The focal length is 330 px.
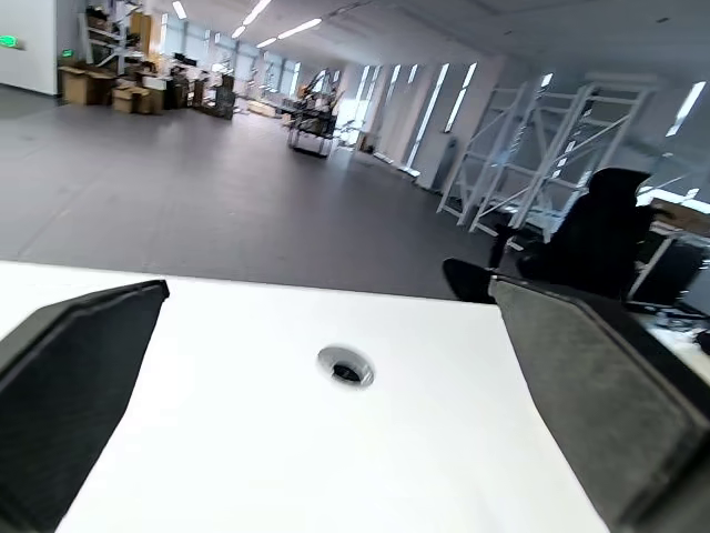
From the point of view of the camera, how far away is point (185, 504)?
0.625ft

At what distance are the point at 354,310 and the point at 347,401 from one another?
170mm

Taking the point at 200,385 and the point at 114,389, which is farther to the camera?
the point at 200,385

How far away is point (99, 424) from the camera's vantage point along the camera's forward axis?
6.9cm

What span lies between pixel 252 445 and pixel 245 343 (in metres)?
0.113

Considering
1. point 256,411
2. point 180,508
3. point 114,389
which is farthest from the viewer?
point 256,411

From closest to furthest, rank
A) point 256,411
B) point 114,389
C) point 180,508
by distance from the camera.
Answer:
point 114,389 → point 180,508 → point 256,411

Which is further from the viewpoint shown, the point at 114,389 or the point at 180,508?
the point at 180,508

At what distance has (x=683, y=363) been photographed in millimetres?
57

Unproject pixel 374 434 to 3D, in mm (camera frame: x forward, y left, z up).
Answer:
(278, -16, -127)

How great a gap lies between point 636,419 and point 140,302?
108 mm

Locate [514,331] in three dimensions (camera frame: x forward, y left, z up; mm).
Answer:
(89, -42, -13)

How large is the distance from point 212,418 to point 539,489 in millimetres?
268

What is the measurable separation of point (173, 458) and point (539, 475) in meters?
0.292

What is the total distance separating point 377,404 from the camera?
31.0cm

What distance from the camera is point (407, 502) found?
9.19 inches

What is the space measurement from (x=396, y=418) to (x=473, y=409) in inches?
3.81

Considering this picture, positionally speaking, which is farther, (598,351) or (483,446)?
(483,446)

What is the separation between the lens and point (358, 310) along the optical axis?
18.12 inches

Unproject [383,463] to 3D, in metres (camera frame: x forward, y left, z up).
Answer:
(0.255, -0.021, -0.138)

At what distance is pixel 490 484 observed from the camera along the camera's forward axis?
267mm

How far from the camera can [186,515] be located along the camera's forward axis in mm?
185

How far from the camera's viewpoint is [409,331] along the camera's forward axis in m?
0.454
